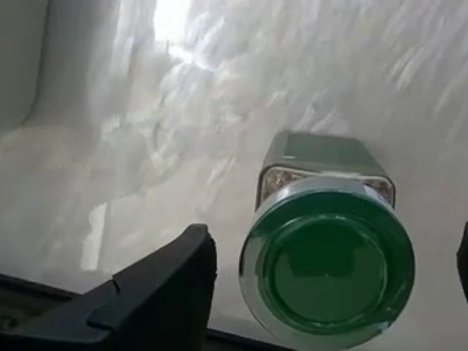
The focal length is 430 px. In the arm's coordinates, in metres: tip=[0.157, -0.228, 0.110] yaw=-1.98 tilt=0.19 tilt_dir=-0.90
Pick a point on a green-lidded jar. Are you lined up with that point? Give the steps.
Green-lidded jar: at (326, 254)
Spot straight below the gripper: (333, 241)
Gap right in the picture ≈ -0.002 m
Gap up in the picture ≈ -0.004 m
Picture right, in the arm's axes = (cos(yaw), sin(yaw)) = (cos(-1.98), sin(-1.98)) = (-0.398, -0.917)
Picture up, in the arm's axes = (-sin(yaw), cos(yaw)) = (0.917, -0.398)
Move = gap right × picture right + gap up × picture up = -0.002 × (-0.398, -0.917) + (-0.004) × (0.917, -0.398) = (-0.003, 0.003) m
Target = tip + move = (0.157, -0.228) + (-0.003, 0.003) = (0.154, -0.225) m
Length of the move = √((-0.003)² + 0.003²) = 0.004 m
Lined up (within 0.02 m)? 0.004 < 0.02, so yes
